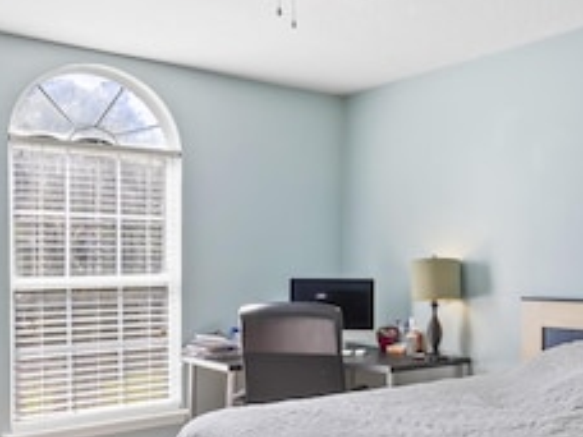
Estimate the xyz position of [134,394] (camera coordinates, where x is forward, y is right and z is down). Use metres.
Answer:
(4.51, -0.90, 1.07)

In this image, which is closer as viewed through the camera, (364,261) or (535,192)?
(535,192)

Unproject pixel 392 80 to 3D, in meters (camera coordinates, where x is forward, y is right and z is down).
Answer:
(4.83, 0.71, -0.92)

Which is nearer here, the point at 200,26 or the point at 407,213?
the point at 200,26

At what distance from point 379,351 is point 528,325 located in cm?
101

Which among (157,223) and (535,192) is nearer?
(535,192)

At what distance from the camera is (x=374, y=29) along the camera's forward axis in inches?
148

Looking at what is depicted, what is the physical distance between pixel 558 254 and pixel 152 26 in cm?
240

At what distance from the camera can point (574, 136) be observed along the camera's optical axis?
11.7ft

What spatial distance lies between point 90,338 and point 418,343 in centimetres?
190

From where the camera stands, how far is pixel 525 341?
3.69 meters

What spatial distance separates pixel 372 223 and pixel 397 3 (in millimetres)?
1921

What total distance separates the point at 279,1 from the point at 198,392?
94.4 inches

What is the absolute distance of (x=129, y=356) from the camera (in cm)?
451

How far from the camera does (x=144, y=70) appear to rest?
180 inches

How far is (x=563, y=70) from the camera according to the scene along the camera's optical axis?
3.66 m

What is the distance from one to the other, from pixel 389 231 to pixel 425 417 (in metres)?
2.42

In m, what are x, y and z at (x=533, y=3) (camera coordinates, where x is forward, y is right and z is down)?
(3.29, 1.15, -1.01)

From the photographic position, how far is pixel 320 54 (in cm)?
429

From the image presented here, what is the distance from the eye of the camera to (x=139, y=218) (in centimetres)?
459

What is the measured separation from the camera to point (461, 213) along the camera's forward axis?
4282mm
